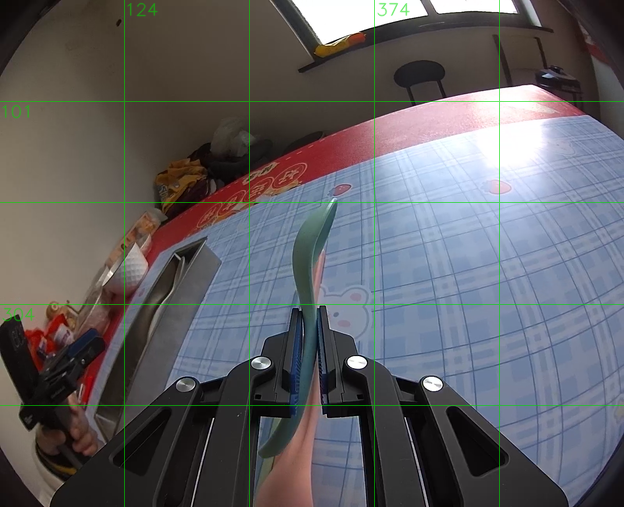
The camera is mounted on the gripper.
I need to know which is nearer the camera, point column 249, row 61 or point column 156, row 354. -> Point column 156, row 354.
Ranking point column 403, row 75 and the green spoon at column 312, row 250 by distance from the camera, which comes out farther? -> Point column 403, row 75.
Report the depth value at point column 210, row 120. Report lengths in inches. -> Approximately 43.5in.
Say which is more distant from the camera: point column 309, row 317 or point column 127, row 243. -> Point column 127, row 243.
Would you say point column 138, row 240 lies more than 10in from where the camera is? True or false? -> True.
